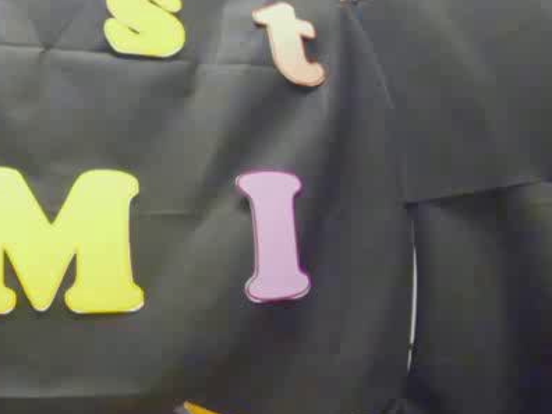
**Estimate depth: the spot at x=283, y=179. (in cm)**
roughly 98.3 centimeters

**Say the depth of the spot at x=303, y=112. (in cm)**
roughly 107.5 centimeters

**Compare the depth of the spot at x=427, y=183 and the spot at x=137, y=42; which is closer to the camera?**
the spot at x=137, y=42

**How far into the scene is the spot at x=297, y=180, counting from the camera (cm)?**
roughly 100.2 centimeters

**What distance separates the spot at x=388, y=128 from the camera (cm)?**
roughly 117.6 centimeters

**How far does the camera sit from the spot at x=198, y=269 (cm)?**
roughly 83.9 centimeters

